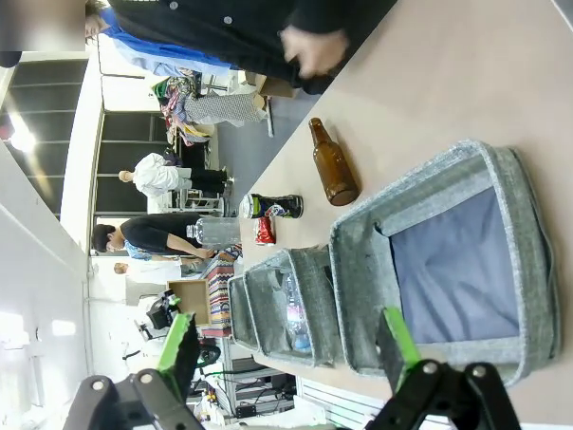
The estimated depth of the Can basket located at (355,271) from the camera is 0.495 m.
Relative to the camera, the surface at (106,305) is deeper than the surface at (386,156) by 4.882 m.
Comparing how far the surface at (304,391) and the surface at (411,102) are from the camera, the nearer is the surface at (411,102).
The 3D distance between the Can basket located at (355,271) and the surface at (304,391) comes to 0.775 m.
